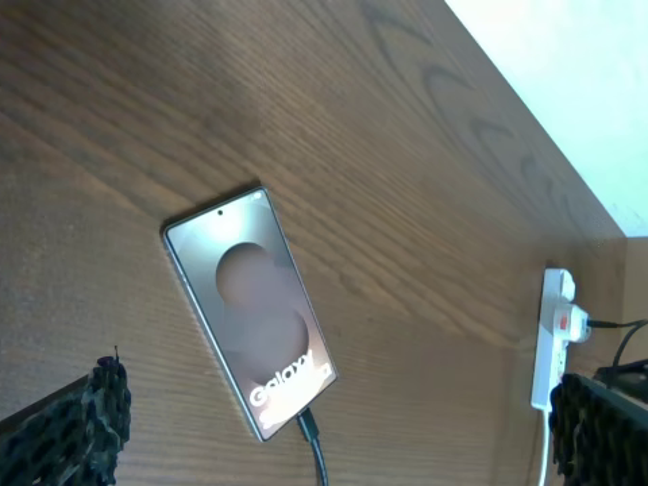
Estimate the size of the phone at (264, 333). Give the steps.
Actual size ≈ 15.8 cm
Opposite edges: (212, 208), (298, 412)
Apparent size = √((298 − 212)² + (412 − 208)²) = 221 px
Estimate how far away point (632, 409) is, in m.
0.075
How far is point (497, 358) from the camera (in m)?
0.555
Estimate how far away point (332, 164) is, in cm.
36.3
